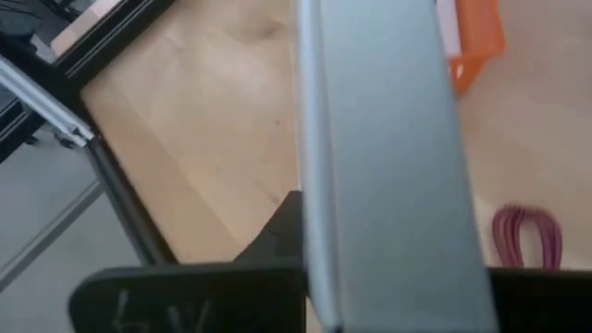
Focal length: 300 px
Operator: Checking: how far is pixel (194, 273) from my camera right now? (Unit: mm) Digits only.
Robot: 35
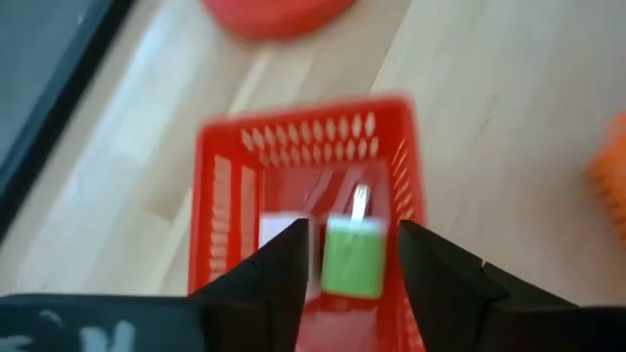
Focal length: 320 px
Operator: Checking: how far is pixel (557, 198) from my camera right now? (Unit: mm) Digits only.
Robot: 171
